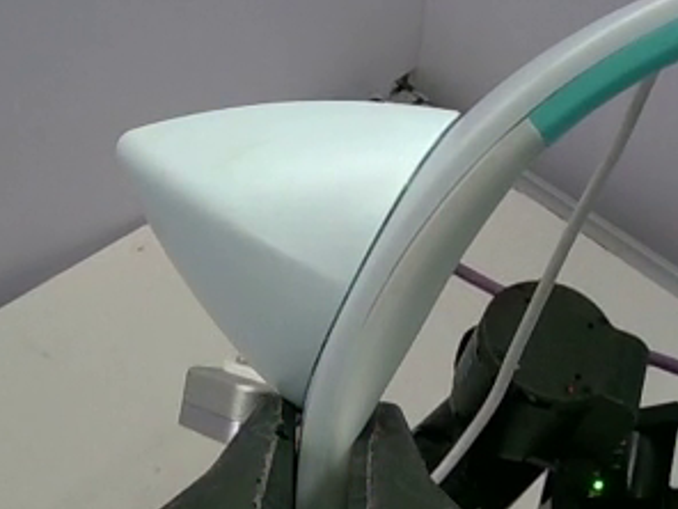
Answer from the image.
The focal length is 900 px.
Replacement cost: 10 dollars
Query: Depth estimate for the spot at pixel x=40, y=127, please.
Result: 27.9 inches.
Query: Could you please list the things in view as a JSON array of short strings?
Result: ["pale pointed piece", "curved white and teal band", "white cord", "dark gripper fingers", "black device with a green light", "silver-grey block", "purple cable", "pale surface", "grey wall"]
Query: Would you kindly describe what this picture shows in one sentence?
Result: A dark gripper holds a curved white and teal band with a large pale pointed piece attached, with black equipment and a pale surface behind it.
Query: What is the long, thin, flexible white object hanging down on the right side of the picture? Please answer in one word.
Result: Cord
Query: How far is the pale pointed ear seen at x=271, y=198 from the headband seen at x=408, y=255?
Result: 0.9 inches.
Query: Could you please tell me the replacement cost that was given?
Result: The replacement cost given is 10 dollars.
